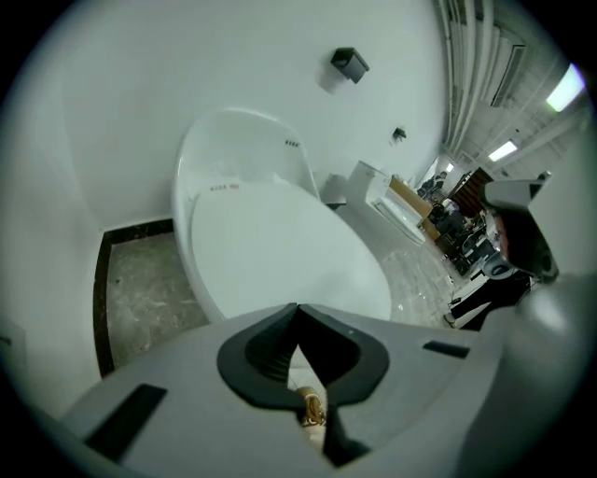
the surface at x=367, y=210 observed depth:
920 millimeters
the surface at x=402, y=187 observed depth:
1748 millimeters
the surface at x=387, y=256 observed depth:
1016 millimeters
the surface at x=420, y=256 observed depth:
1835 millimeters
the surface at x=414, y=166 observed depth:
2190 millimeters
the surface at x=297, y=169 observed depth:
450 millimeters
